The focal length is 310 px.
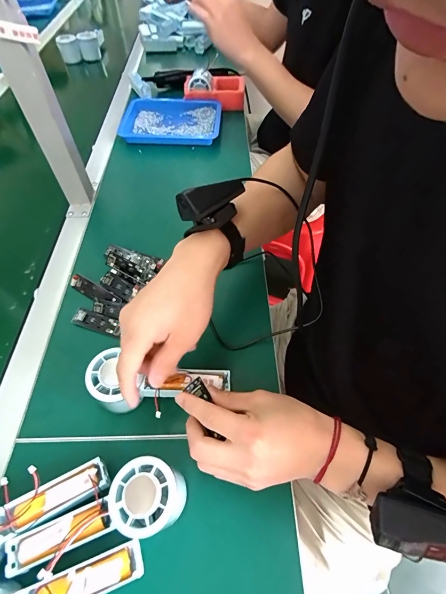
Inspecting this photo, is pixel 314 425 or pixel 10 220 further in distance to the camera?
pixel 10 220

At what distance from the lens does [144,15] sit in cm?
107.4

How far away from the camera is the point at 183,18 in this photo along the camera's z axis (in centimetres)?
102.6

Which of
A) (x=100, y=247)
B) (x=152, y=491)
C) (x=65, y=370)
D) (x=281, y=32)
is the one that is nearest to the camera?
(x=152, y=491)

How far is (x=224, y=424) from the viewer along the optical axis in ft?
0.876

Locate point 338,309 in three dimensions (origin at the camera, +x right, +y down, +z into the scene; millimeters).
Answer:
(125, 14, 335)

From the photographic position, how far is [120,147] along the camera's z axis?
669 mm

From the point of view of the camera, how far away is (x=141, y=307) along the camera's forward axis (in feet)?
0.915

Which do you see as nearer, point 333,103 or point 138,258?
point 333,103

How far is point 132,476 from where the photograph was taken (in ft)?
0.885

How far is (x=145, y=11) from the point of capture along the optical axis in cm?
107.9

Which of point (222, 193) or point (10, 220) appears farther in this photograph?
point (10, 220)

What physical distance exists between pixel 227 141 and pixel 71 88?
0.659 metres

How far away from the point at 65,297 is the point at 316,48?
0.578 meters

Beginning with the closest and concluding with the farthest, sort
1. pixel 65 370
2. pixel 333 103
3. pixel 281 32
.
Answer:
1. pixel 333 103
2. pixel 65 370
3. pixel 281 32

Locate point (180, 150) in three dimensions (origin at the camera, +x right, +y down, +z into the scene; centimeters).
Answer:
(-9.3, -31.6, 66.7)

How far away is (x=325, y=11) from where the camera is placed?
0.501 metres

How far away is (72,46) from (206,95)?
53.3cm

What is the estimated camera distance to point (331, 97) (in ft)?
0.605

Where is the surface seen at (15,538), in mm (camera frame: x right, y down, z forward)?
(-180, 210, 268)

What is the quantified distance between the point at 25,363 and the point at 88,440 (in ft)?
0.455

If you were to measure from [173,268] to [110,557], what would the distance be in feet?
0.835

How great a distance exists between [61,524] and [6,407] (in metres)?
0.164
